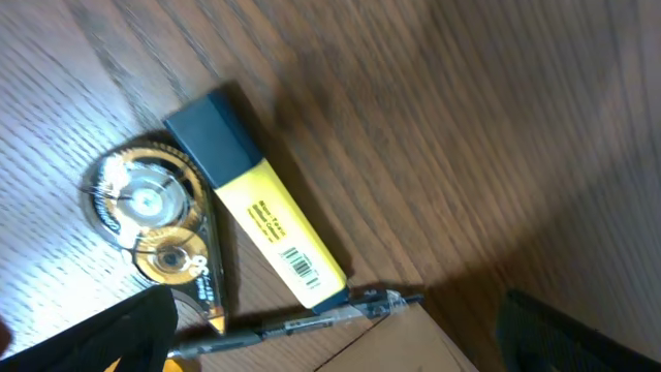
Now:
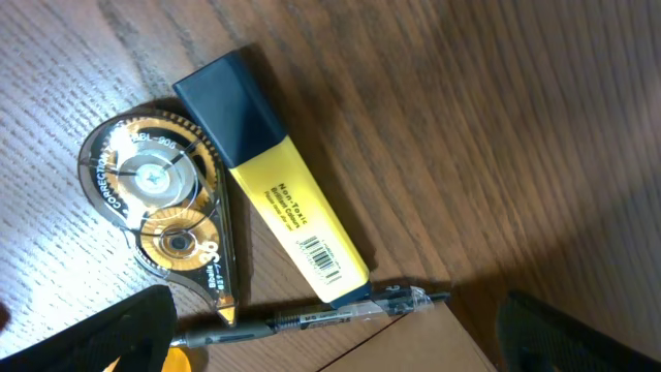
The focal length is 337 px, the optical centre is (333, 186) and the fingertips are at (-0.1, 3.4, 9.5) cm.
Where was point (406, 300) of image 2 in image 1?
[383, 303]
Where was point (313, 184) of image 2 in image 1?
[290, 200]
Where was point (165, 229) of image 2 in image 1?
[158, 247]
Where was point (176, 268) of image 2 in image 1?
[169, 282]
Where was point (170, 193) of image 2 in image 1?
[163, 214]
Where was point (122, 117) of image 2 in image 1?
[117, 148]
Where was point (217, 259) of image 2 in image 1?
[206, 272]
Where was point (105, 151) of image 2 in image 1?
[103, 179]
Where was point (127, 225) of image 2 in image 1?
[124, 244]
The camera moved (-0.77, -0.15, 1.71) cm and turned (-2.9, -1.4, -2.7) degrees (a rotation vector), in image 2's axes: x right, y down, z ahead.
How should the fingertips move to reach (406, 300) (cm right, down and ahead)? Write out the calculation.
In image 1: (383, 303)
Lens distortion: small
Without the rotation = (383, 303) rotated by (2.9, 1.4, 2.7) degrees = (385, 287)
Shift in x = 385 - 406 = -21 px
Pixels from centre = 385 - 333 = 52 px
Depth = (focal length * move right - pixels from centre * move ahead) / shift = (337 * (-0.77) - 52 * 1.71) / (-21) = (-259.49 - 88.92) / (-21) = -348.41 / (-21) = 16.6 cm
Right of the camera = (x - centre x) * depth / focal length = (406 - 333) * 16.6 / 337 = 3.6 cm
Down from the camera = (y - centre y) * depth / focal length = (300 - 186) * 16.6 / 337 = 5.6 cm
From the fingertips = (right, down, depth) - fingertips = (3.6, 5.6, 16.6) - (-0.1, 3.4, 9.5) = (3.7, 2.2, 7.1) cm
Is that point where the fingertips would close? no
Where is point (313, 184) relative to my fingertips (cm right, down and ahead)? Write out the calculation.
In image 1: (290, 200)
Lens distortion: small
Without the rotation = (290, 200) rotated by (2.9, 1.4, 2.7) degrees = (298, 181)
Shift in x = 298 - 313 = -15 px
Pixels from centre = 298 - 333 = -35 px
Depth = (focal length * move right - pixels from centre * move ahead) / shift = (337 * (-0.77) - (-35) * 1.71) / (-15) = (-259.49 - (-59.85)) / (-15) = -199.64 / (-15) = 13.3 cm
Right of the camera = (x - centre x) * depth / focal length = (313 - 333) * 13.3 / 337 = -0.8 cm
Down from the camera = (y - centre y) * depth / focal length = (184 - 186) * 13.3 / 337 = -0.1 cm
From the fingertips = (right, down, depth) - fingertips = (-0.8, -0.1, 13.3) - (-0.1, 3.4, 9.5) = (-0.7, -3.5, 3.8) cm
Is that point where the fingertips would close? no
